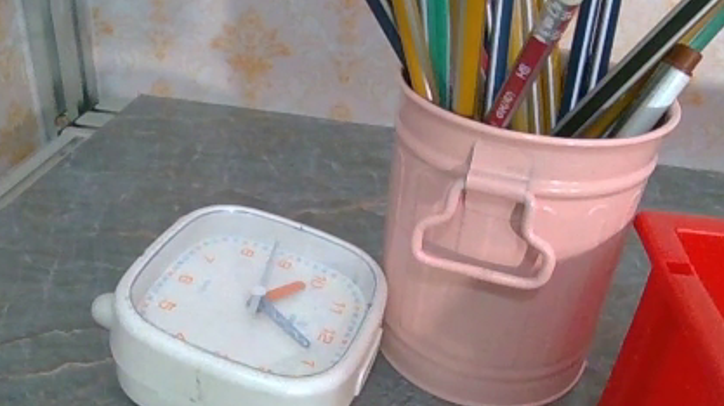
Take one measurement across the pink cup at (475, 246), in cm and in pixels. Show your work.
Real size ≈ 8.0 cm
Edges: (386, 238), (616, 260)
Size in the image = √((616 - 386)² + (260 - 238)²) = 231 px
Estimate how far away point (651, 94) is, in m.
0.223
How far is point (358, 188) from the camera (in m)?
0.405
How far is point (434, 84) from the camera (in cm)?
22.4
